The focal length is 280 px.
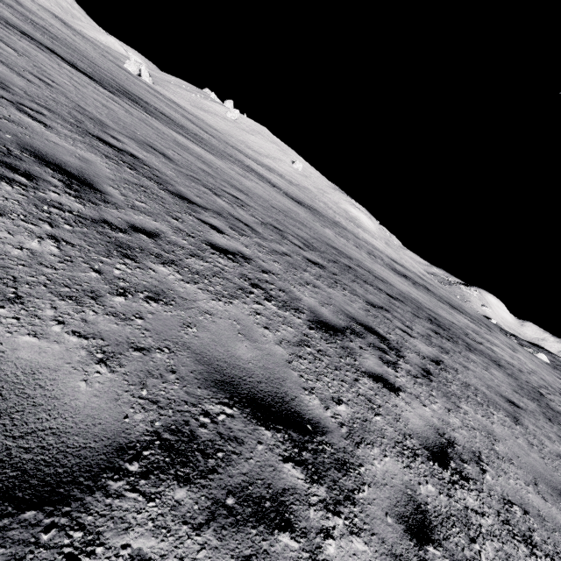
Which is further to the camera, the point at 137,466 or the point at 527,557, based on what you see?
the point at 527,557

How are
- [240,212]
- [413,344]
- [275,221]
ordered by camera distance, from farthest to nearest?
1. [275,221]
2. [240,212]
3. [413,344]

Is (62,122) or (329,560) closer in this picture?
(329,560)

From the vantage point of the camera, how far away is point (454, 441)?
3.80 m

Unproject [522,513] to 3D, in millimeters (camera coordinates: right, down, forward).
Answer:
(2805, 2693, 3246)

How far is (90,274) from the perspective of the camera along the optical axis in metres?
2.42

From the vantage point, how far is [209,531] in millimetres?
1368

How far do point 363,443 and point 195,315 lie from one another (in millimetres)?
2024

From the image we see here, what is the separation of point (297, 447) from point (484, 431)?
444 cm

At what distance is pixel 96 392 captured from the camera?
1.61 metres

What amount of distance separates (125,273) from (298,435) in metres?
2.15

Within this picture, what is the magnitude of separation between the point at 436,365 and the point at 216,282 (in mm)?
5778

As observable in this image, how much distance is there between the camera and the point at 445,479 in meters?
2.93

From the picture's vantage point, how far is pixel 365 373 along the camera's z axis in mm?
3957

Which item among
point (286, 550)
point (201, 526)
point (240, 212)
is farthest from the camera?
point (240, 212)

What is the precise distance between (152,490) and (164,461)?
0.49ft

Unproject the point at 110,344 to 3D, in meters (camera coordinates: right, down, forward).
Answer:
(-1.18, 0.44, 1.94)

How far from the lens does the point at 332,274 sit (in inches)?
337

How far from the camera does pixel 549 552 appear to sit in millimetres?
2887

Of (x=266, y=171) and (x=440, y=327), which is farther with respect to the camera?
(x=266, y=171)

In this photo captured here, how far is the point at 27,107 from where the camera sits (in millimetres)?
5188

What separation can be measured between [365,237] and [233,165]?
43951 millimetres

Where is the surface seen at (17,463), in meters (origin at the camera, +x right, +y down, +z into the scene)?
(-1.10, 0.77, 1.17)
